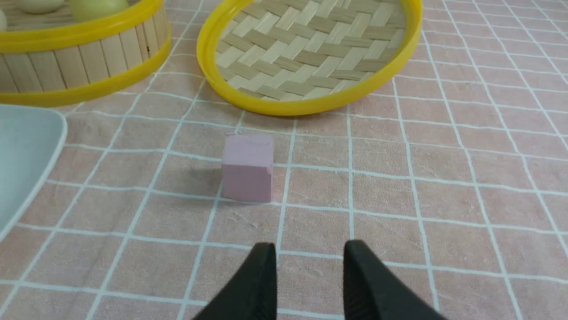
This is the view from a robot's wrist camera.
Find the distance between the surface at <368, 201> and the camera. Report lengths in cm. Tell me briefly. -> Depth: 29.8 cm.
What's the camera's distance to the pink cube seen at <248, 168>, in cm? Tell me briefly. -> Depth: 26.9 cm.
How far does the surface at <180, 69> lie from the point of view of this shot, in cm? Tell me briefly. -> 42.4 cm, roughly.
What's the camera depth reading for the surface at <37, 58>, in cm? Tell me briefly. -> 33.8 cm, roughly.
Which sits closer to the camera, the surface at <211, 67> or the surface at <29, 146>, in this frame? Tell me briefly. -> The surface at <29, 146>, by the look of it.
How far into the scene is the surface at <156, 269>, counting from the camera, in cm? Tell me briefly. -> Roughly 24.8 cm from the viewpoint.
